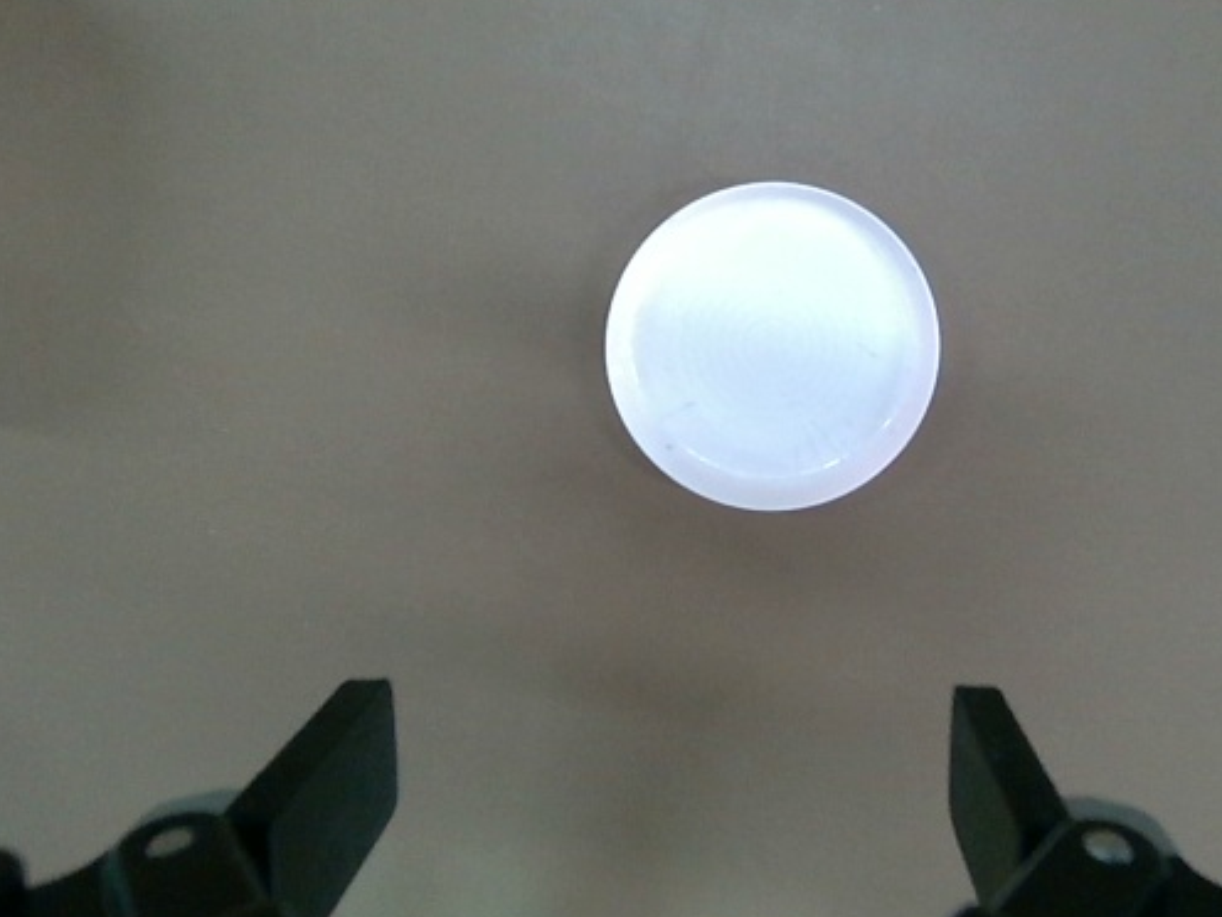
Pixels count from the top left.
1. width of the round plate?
0.185m
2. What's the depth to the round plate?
0.543m
